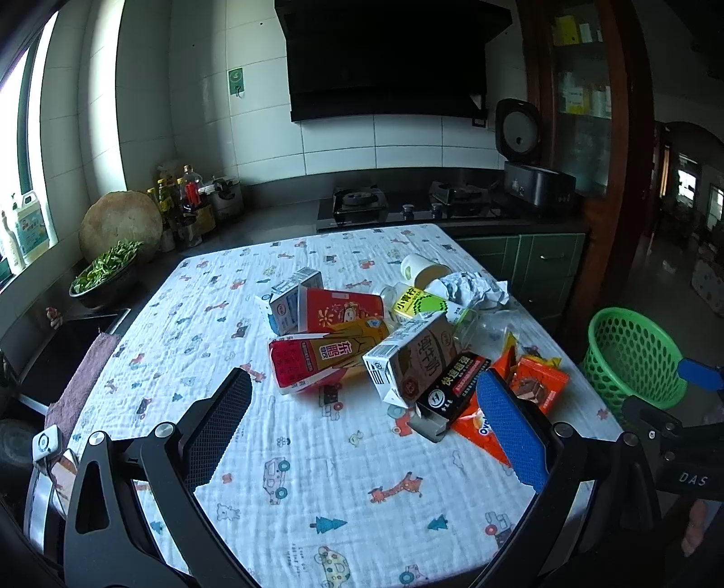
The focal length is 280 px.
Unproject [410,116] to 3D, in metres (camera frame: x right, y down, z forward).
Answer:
(0.209, -0.808, 1.091)

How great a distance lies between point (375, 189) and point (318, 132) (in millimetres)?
396

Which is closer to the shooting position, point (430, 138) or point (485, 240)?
point (485, 240)

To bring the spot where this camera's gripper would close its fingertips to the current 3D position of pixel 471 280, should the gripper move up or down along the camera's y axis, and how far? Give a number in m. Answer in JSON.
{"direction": "up", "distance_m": 0.053}

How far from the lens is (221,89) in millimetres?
899

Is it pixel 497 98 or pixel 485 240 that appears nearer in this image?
pixel 485 240

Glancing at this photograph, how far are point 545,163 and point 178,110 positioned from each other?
184.1 cm

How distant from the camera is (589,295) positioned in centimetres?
96.7

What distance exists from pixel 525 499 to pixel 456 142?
4.567ft

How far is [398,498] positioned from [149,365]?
429 mm

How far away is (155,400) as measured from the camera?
11.67 inches

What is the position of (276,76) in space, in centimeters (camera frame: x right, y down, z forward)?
(-38.8, -95.1, 91.5)

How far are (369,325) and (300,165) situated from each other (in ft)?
3.573

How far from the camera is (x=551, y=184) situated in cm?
83.3

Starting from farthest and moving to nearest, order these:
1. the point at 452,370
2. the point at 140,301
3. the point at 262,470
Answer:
1. the point at 140,301
2. the point at 452,370
3. the point at 262,470

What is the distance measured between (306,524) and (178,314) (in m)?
0.478

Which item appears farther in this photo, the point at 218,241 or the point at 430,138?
the point at 430,138

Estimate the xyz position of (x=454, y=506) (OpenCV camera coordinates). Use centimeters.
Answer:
(8.2, 19.5, 18.9)

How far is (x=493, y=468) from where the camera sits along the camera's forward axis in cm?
21.5

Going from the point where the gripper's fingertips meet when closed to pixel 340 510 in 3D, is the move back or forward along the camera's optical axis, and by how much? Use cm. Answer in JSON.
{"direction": "forward", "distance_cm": 6.5}

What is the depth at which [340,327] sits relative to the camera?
1.041 ft

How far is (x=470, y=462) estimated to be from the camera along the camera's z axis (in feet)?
0.744

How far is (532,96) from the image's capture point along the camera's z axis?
0.991m

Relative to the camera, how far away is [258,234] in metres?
0.876

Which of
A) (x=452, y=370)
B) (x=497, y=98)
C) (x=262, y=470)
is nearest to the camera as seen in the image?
(x=262, y=470)

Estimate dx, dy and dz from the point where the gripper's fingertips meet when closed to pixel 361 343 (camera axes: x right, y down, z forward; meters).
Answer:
(-0.003, 0.023, 0.179)

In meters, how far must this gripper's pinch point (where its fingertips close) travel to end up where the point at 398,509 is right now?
0.176
